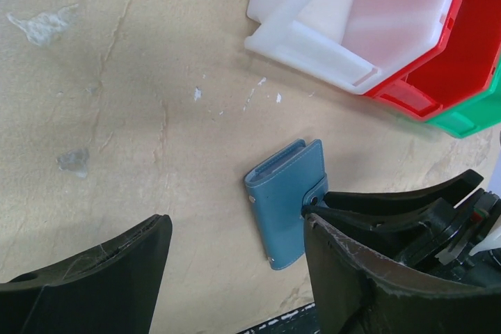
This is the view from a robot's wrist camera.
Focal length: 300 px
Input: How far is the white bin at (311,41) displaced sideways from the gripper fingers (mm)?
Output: 45 mm to the right
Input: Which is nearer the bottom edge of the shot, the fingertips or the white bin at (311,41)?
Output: The fingertips
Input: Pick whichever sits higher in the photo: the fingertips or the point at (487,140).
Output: The point at (487,140)
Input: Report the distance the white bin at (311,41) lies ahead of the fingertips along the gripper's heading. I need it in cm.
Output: About 10.4 cm
